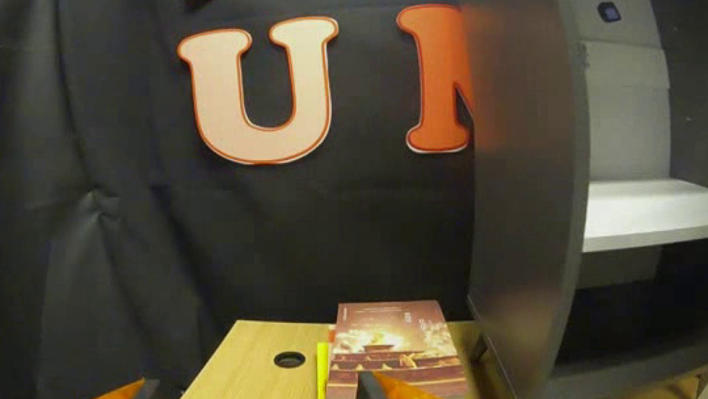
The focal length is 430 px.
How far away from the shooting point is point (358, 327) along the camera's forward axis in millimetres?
617

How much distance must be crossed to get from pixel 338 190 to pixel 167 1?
594 mm

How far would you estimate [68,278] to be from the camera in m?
0.689

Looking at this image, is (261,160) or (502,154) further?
(261,160)

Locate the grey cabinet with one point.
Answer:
(517, 151)

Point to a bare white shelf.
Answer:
(661, 210)

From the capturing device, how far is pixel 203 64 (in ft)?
2.547

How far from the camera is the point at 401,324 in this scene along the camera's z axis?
61.4 cm

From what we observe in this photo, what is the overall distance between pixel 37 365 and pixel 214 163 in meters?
0.611

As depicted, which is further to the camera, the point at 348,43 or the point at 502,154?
the point at 348,43

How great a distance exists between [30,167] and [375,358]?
0.725 metres

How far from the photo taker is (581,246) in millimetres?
319

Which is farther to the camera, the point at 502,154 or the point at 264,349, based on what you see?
the point at 264,349

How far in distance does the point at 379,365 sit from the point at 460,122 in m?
0.499

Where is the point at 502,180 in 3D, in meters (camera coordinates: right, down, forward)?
(0.193, -0.027, 0.515)

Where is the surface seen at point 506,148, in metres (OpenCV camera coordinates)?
(0.191, -0.068, 0.492)

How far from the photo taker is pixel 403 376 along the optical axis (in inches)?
18.85

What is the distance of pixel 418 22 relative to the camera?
0.724 metres

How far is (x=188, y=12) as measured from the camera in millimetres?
759
